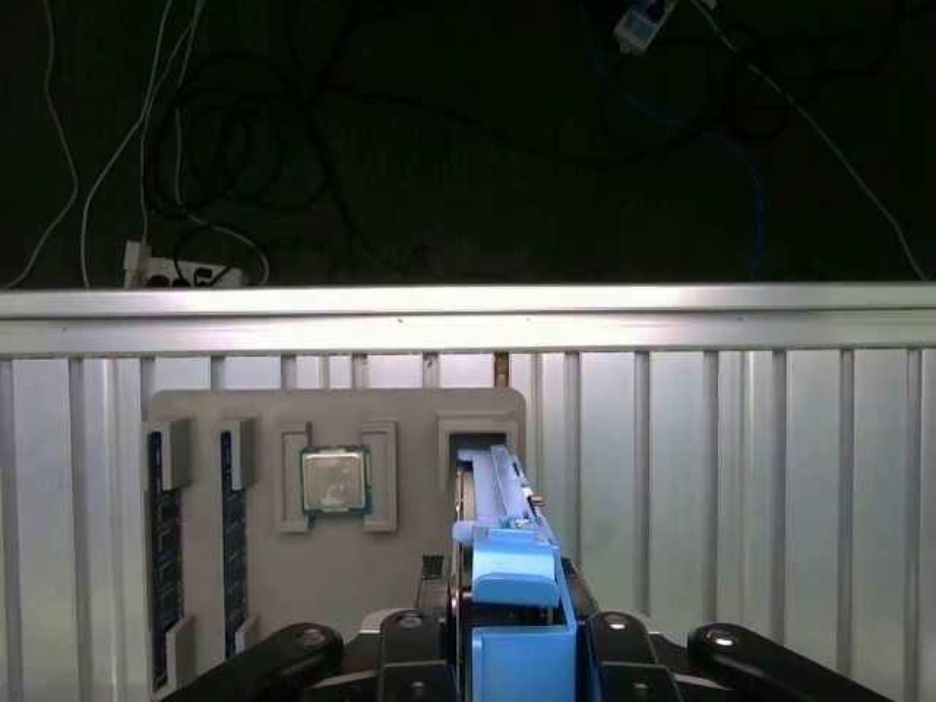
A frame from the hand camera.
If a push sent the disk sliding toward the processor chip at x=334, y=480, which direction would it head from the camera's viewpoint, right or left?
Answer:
left
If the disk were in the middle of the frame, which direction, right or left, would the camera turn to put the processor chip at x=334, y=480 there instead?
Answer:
left
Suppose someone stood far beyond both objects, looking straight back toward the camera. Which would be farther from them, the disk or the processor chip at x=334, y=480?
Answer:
the disk
